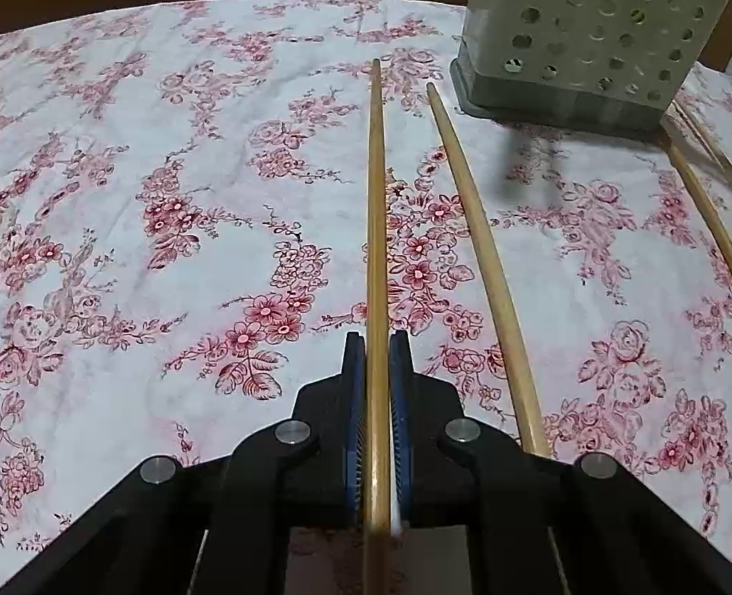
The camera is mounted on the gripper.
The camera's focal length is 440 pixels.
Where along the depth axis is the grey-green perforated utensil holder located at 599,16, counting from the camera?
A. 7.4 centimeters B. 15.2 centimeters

B. 15.2 centimeters

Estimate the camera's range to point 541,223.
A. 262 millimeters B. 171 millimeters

B. 171 millimeters

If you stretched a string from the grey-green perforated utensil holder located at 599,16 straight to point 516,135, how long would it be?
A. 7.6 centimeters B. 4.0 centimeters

A. 7.6 centimeters

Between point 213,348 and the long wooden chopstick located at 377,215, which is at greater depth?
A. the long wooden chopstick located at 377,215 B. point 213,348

A. the long wooden chopstick located at 377,215

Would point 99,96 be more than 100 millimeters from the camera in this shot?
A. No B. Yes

B. Yes

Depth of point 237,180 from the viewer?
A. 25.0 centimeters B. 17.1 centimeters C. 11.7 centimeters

B. 17.1 centimeters

